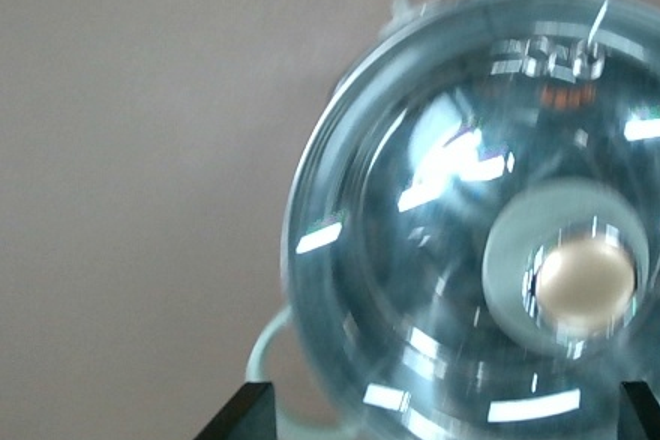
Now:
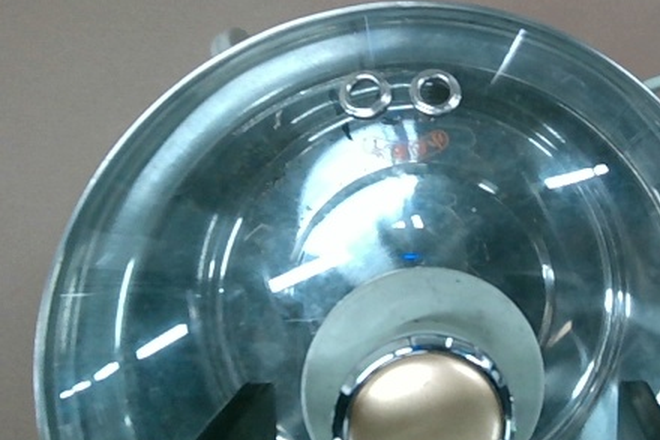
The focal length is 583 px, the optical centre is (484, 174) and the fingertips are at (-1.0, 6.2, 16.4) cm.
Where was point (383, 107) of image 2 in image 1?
[549, 63]
